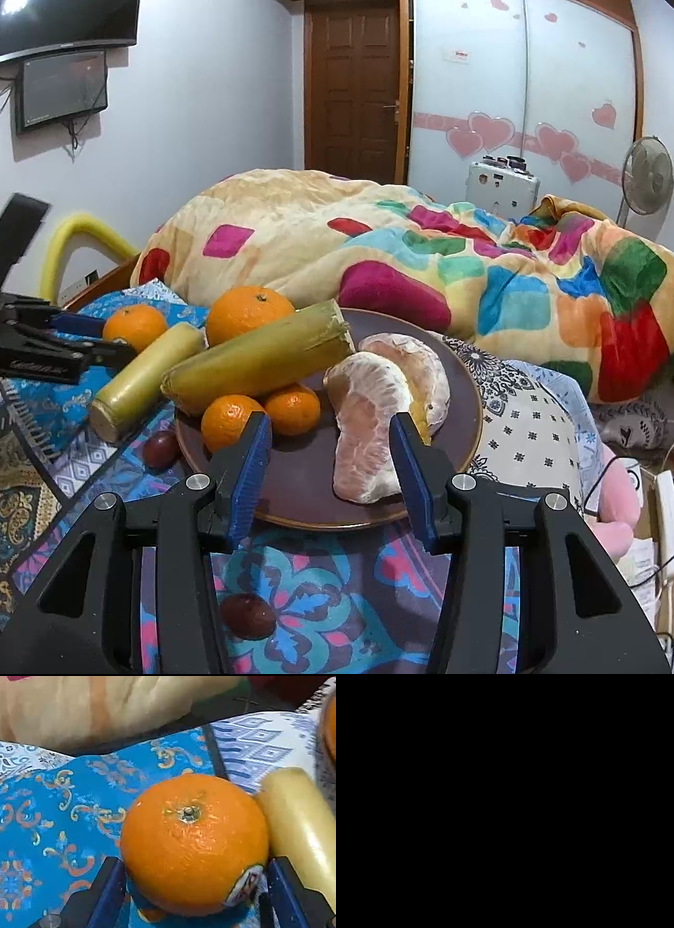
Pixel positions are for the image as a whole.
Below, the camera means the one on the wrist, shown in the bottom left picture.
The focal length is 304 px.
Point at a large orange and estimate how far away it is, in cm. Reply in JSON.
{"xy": [194, 842], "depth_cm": 10.7}
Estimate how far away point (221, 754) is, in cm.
19.1
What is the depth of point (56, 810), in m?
0.162
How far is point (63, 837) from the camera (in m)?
0.153
